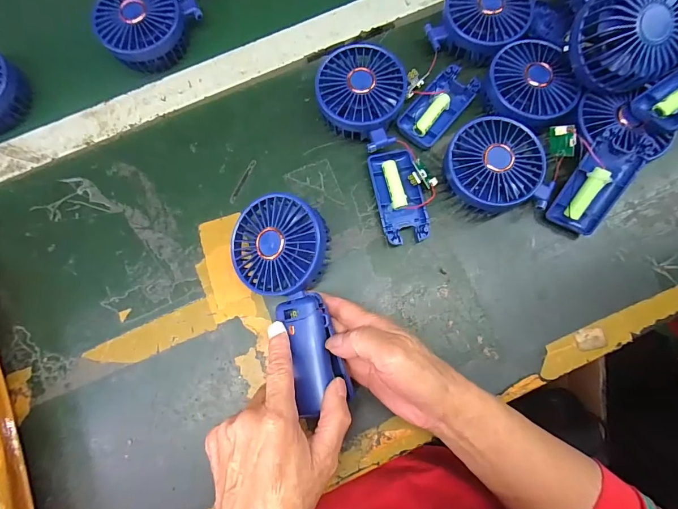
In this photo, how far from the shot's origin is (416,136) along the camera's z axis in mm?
372

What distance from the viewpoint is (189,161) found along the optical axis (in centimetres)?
38.1

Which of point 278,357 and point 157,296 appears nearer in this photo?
point 278,357

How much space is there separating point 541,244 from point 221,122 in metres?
0.351

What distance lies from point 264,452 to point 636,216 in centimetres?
39.8

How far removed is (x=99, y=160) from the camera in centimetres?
37.8

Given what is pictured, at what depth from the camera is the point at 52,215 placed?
367mm

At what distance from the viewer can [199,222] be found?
1.203ft

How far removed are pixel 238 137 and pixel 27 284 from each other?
0.252m

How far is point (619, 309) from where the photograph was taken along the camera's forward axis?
1.120ft

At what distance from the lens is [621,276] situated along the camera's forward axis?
0.349 meters

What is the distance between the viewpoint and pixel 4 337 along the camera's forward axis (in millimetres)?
343

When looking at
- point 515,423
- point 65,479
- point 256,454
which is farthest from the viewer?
point 65,479

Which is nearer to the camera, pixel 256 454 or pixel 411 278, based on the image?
pixel 256 454

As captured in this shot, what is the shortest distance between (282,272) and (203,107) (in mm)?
215

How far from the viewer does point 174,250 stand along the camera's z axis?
1.195 ft

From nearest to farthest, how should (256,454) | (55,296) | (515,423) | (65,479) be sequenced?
(256,454) → (515,423) → (65,479) → (55,296)

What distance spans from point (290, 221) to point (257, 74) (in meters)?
0.189

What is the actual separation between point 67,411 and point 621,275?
533 mm

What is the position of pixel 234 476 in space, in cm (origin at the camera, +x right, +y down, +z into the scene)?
(-6.8, 14.4, 23.6)

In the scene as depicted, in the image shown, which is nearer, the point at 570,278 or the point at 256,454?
the point at 256,454

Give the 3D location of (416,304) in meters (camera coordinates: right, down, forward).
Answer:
(0.074, 0.047, 0.349)

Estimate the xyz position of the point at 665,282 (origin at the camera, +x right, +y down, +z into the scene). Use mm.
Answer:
(308, 26, 344)
